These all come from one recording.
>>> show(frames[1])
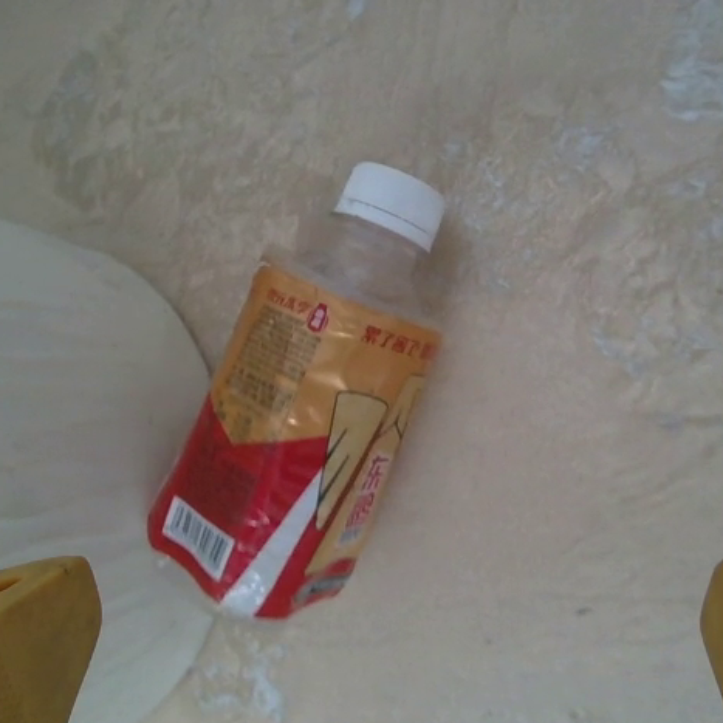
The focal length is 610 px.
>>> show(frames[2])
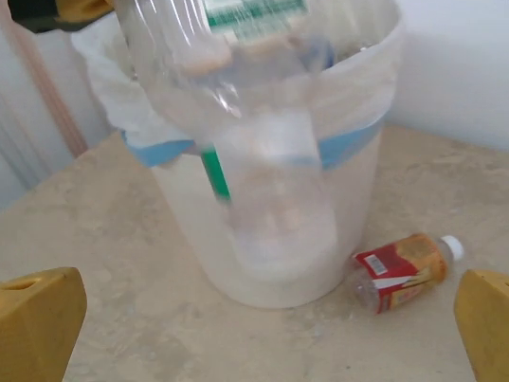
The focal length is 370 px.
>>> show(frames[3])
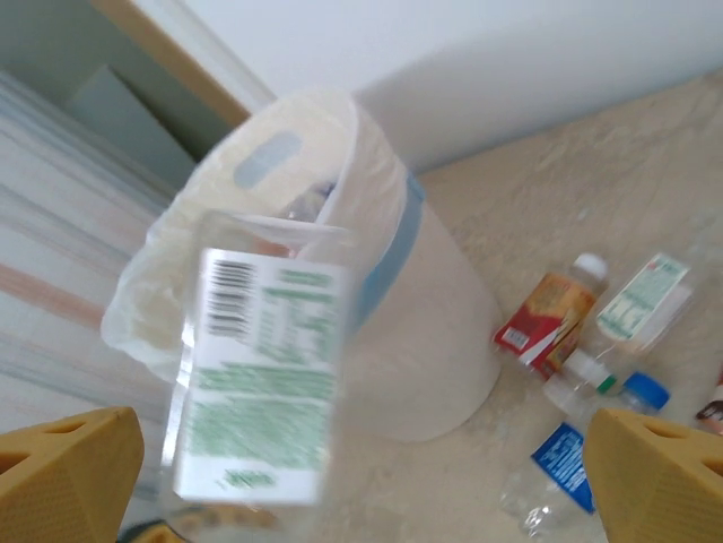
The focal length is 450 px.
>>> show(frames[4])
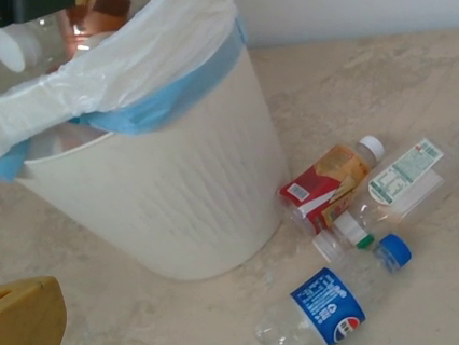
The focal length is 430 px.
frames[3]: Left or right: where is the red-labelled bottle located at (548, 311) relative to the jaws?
From what I can see, right.
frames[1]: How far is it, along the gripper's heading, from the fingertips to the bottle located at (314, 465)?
I'd say 2.5 in.
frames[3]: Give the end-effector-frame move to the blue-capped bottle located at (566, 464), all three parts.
To get to the blue-capped bottle located at (566, 464): 6.1 in to the right, 8.4 in down and 6.6 in forward.
